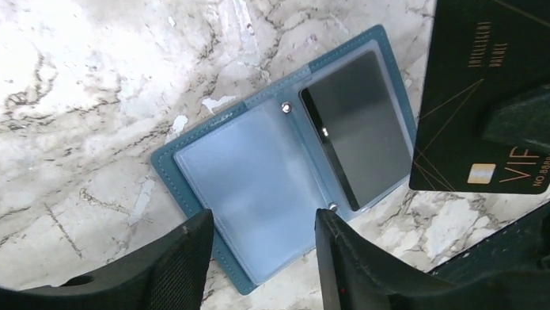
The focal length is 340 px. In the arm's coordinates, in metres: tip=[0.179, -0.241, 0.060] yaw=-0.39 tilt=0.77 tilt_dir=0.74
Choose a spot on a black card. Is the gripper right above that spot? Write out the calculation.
Black card: at (523, 29)
Spot straight below the gripper: (235, 191)
Error right in the image ~ 0.061 m
Error up in the image ~ 0.070 m
Image right, in the arm's axes = (cos(yaw), sin(yaw)) = (cos(-0.39), sin(-0.39)) = (0.925, -0.380)
Image up, in the arm's axes = (-sin(yaw), cos(yaw)) = (0.380, 0.925)
Move = error right * image right + error up * image up = 0.061 * (0.925, -0.380) + 0.070 * (0.380, 0.925) = (0.083, 0.042) m
Goal = tip + move = (0.179, -0.241) + (0.083, 0.042) = (0.262, -0.199) m
Distance to move = sqrt(0.083**2 + 0.042**2) = 0.093 m
Lined up (within 0.02 m)? 0.093 >= 0.02, so no
